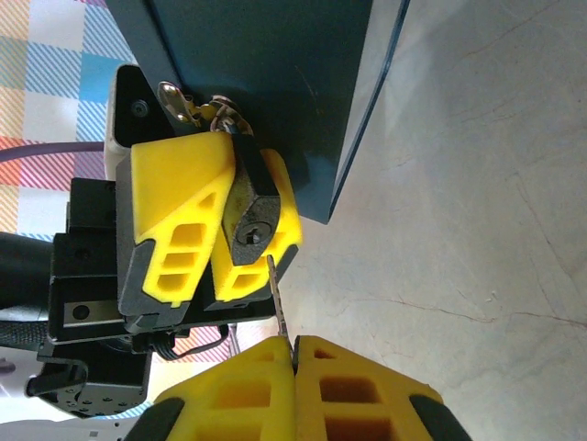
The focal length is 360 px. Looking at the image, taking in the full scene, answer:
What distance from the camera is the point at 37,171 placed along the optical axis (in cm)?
66.6

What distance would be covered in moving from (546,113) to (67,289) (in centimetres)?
19.5

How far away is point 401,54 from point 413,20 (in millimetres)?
19

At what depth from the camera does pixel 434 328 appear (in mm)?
174

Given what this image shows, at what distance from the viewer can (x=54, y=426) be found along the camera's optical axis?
0.383 meters

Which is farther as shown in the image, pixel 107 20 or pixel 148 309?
pixel 107 20

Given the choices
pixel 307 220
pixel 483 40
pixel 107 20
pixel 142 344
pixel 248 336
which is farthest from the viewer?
pixel 107 20

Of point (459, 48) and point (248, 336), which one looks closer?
point (459, 48)

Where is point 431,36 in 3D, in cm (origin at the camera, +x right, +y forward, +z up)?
(7.9, 19.7, 10.2)

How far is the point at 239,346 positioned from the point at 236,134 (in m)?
0.632

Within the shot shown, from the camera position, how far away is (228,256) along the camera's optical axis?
0.418 feet

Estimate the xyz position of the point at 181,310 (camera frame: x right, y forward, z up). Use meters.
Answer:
(-0.042, 0.138, -0.034)

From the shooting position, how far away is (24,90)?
647 mm

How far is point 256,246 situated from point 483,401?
11.1 centimetres

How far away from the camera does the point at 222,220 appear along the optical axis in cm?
11.6

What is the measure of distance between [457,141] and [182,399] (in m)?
0.161

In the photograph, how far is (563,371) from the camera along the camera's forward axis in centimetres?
11.4

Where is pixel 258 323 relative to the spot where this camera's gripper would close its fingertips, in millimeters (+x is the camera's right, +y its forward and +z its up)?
(-48, 449, -118)

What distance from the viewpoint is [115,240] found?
156mm

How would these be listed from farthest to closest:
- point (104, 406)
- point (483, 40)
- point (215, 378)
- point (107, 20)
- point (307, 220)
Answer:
point (107, 20) > point (307, 220) > point (104, 406) > point (483, 40) > point (215, 378)

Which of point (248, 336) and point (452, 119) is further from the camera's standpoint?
point (248, 336)

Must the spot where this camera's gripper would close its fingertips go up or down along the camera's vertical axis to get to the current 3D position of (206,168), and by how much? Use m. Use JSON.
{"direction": "up", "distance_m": 0.051}

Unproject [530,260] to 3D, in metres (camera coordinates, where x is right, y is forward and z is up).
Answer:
(0.087, 0.129, -0.014)

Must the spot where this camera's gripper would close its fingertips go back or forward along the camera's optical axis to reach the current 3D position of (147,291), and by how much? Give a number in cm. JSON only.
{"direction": "forward", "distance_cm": 3.0}

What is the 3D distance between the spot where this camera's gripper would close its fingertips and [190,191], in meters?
0.055

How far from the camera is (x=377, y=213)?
23.5cm

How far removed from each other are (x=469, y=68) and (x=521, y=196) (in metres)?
0.070
